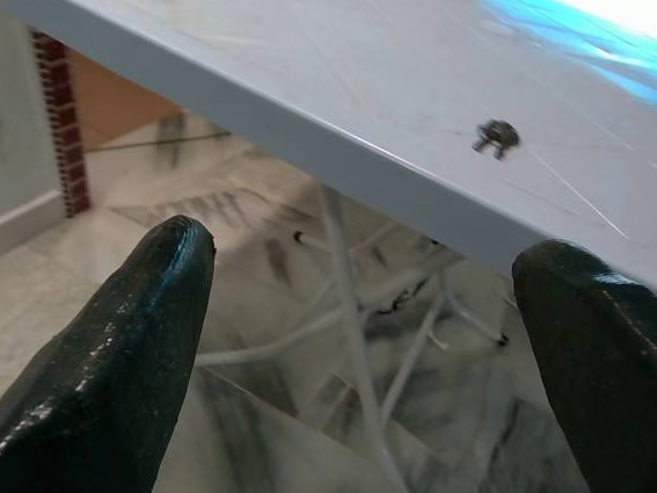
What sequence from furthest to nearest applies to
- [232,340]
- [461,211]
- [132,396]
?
[232,340], [461,211], [132,396]

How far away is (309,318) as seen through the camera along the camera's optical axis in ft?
3.49

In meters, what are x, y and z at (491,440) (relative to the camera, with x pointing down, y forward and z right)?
(0.385, 0.949, 0.324)

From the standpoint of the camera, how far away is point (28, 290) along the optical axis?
0.96 m

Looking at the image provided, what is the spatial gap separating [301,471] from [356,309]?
1.236 feet

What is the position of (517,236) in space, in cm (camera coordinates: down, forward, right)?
(-0.6, 25.1, 10.1)

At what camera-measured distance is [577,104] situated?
1.295ft

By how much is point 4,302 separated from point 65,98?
43.1 cm

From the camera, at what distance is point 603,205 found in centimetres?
27.3

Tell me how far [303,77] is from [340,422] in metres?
0.75

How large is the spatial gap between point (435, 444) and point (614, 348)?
94.2 cm

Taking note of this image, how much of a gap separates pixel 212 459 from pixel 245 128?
2.319ft

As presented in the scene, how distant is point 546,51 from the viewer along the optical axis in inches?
19.78

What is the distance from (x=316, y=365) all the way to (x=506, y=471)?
16.28 inches

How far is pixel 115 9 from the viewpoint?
1.059 ft

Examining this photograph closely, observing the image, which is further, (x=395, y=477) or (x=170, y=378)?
(x=395, y=477)

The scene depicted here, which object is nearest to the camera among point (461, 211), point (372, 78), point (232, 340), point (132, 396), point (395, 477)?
point (132, 396)

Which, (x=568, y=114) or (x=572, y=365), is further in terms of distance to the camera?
(x=568, y=114)

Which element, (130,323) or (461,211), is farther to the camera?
(461,211)

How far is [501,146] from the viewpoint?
0.30 metres

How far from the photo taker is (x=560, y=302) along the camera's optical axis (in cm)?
8.4

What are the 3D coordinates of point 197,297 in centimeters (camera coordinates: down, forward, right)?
(1.0, 8.9, -2.5)

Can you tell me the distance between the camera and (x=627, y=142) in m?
0.36
